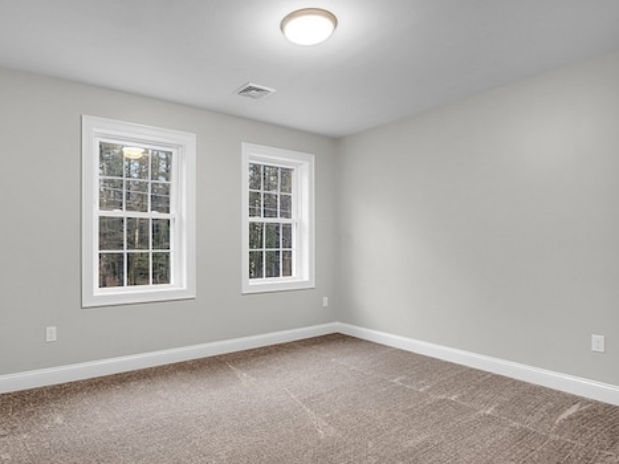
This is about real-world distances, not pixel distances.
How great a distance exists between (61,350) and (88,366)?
26 centimetres

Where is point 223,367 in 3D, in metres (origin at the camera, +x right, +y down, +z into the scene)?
(-0.82, 1.28, 3.66)

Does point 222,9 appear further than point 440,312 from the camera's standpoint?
No

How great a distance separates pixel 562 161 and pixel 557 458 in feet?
7.25

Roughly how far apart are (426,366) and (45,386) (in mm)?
3341

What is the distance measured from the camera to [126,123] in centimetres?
357

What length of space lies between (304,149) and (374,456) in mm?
3654

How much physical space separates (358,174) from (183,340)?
285cm

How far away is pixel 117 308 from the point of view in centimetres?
343

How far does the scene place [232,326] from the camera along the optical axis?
4.24m

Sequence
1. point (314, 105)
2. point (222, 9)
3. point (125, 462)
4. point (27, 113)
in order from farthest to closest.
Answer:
point (314, 105) → point (27, 113) → point (222, 9) → point (125, 462)

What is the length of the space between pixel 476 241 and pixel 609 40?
68.5 inches

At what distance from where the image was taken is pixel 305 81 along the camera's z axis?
11.5ft

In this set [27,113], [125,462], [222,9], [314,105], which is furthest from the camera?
[314,105]

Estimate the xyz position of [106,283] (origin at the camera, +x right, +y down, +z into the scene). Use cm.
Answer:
(-187, 47, 351)

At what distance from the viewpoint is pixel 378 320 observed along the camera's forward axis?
15.7ft

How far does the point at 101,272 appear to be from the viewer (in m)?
3.48

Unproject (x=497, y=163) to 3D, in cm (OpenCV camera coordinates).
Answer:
(166, -60, 380)

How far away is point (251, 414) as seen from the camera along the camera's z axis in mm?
2671

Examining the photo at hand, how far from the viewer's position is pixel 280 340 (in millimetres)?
4617

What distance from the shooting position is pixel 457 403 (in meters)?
2.99

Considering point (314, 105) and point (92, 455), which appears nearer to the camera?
point (92, 455)

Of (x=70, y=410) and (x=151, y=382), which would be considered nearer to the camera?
(x=70, y=410)
